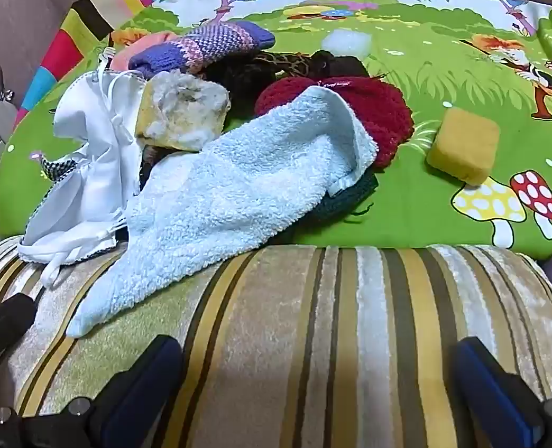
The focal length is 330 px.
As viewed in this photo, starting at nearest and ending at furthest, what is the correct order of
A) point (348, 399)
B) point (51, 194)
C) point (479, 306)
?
point (348, 399) < point (479, 306) < point (51, 194)

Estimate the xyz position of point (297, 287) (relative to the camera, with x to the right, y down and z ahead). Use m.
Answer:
(0.009, 0.026, 0.132)

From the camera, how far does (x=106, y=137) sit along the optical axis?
201 mm

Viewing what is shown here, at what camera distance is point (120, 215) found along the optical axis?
214mm

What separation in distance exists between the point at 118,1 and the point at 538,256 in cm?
70.9

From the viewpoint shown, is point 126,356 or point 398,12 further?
point 398,12

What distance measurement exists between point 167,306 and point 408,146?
8.80 inches

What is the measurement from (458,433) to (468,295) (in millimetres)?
63

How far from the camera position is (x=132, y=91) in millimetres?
217

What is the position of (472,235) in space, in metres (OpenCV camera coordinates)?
(0.136, 0.007, 0.198)

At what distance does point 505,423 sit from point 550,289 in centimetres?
11.1

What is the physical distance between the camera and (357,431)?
81 mm

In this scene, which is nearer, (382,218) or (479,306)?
(479,306)

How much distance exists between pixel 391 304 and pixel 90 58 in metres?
0.53

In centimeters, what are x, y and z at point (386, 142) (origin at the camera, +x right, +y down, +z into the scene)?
(8.1, -6.2, 22.7)

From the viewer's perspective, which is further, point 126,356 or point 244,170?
point 244,170

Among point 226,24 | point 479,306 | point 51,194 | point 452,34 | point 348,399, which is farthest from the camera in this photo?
point 452,34

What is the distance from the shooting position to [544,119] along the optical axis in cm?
26.5

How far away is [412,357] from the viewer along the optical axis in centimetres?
10.0

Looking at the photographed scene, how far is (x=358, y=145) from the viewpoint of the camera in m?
0.20

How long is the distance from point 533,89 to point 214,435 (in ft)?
1.58

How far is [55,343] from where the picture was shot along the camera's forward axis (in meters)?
0.11

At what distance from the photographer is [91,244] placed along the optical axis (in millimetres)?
171
